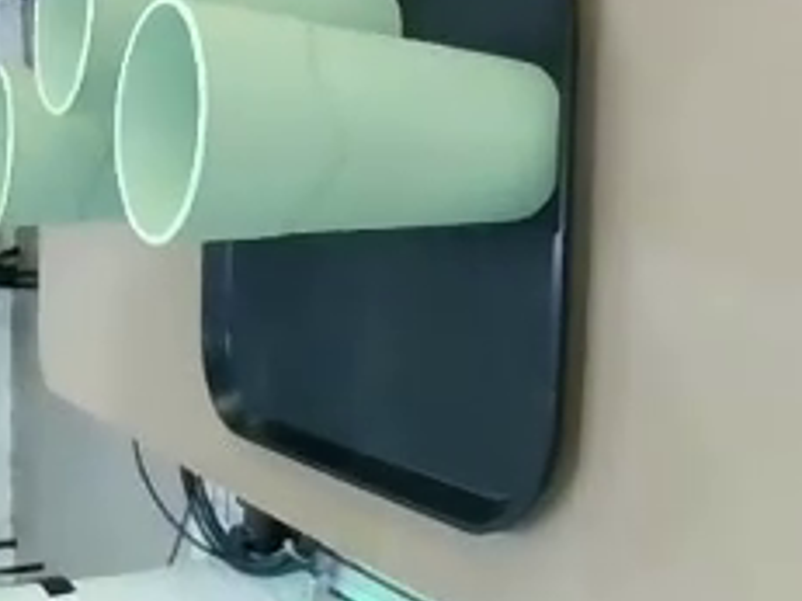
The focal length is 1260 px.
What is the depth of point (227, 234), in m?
0.431
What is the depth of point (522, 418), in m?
0.519
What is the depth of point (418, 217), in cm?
47.6
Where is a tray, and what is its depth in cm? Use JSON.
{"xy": [394, 363], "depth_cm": 60.3}
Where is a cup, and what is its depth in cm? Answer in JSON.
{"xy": [262, 126], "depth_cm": 40.7}
